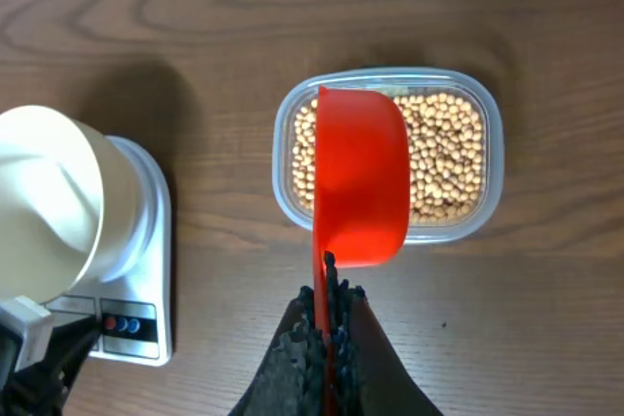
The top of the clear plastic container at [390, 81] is 7.1cm above the table.
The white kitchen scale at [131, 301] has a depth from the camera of 42.5cm.
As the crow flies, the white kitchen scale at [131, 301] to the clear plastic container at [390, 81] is 32.0cm.
